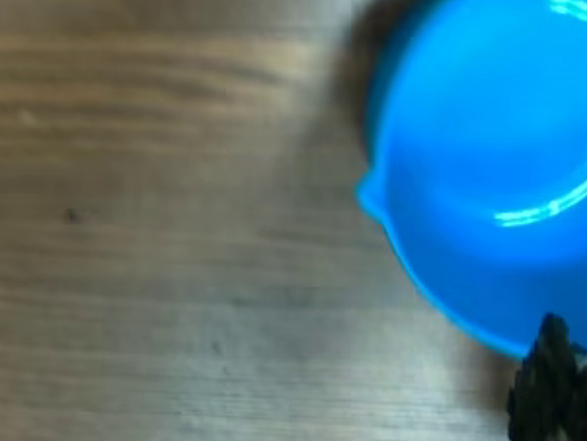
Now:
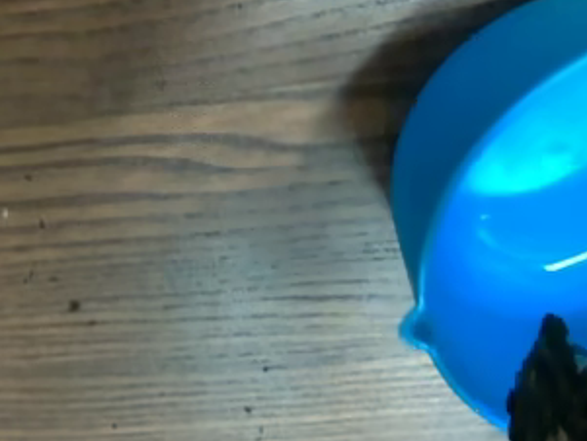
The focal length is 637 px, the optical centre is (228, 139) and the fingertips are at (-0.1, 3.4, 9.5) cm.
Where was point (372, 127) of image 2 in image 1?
[356, 71]
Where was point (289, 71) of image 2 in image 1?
[289, 8]
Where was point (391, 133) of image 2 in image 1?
[369, 79]
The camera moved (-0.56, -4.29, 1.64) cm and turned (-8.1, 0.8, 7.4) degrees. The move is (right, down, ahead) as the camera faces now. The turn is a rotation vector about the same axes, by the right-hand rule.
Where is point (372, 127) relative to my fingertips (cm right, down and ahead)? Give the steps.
In image 1: (356, 71)
Lens distortion: small
With the camera's turn undone = (356, 71) rotated by (8.1, -0.8, -7.4) degrees = (334, -38)
Parallax in y = -38 − 127 = -165 px
Pixels from centre = -38 − 139 = -177 px
Depth = (focal length × move down − pixels from centre × move ahead) ÷ parallax = (637 × (-4.29) − (-177) × 1.64) ÷ (-165) = (-2732.73 − (-290.28)) ÷ (-165) = -2442.45 ÷ (-165) = 14.8 cm
Right of the camera = (x − centre x) × depth ÷ focal length = (372 − 228) × 14.8 ÷ 637 = 3.3 cm
Down from the camera = (y − centre y) × depth ÷ focal length = (127 − 139) × 14.8 ÷ 637 = -0.3 cm
From the fingertips = (right, down, depth) − fingertips = (3.3, -0.3, 14.8) − (-0.1, 3.4, 9.5) = (3.4, -3.7, 5.3) cm
Between the fingers? no
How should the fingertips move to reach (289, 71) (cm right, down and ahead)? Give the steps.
In image 1: (289, 8)
Lens distortion: small
With the camera's turn undone = (289, 8) rotated by (8.1, -0.8, -7.4) degrees = (258, -95)
Parallax in y = -95 − 71 = -166 px
Pixels from centre = -95 − 139 = -234 px
Depth = (focal length × move down − pixels from centre × move ahead) ÷ parallax = (637 × (-4.29) − (-234) × 1.64) ÷ (-166) = (-2732.73 − (-383.76)) ÷ (-166) = -2348.97 ÷ (-166) = 14.2 cm
Right of the camera = (x − centre x) × depth ÷ focal length = (289 − 228) × 14.2 ÷ 637 = 1.4 cm
Down from the camera = (y − centre y) × depth ÷ focal length = (71 − 139) × 14.2 ÷ 637 = -1.5 cm
From the fingertips = (right, down, depth) − fingertips = (1.4, -1.5, 14.2) − (-0.1, 3.4, 9.5) = (1.5, -4.9, 4.7) cm
Between the fingers? no
